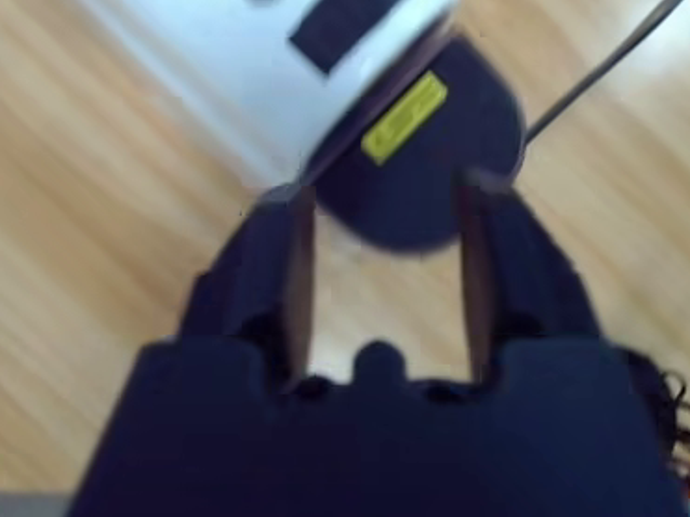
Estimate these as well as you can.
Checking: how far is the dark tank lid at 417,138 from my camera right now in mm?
roughly 238 mm
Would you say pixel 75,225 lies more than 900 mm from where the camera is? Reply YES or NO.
NO
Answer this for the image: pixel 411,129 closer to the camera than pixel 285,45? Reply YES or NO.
NO
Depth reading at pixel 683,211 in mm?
roughly 437 mm
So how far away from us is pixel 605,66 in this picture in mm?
roughly 429 mm
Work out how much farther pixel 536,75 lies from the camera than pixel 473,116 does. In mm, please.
roughly 183 mm
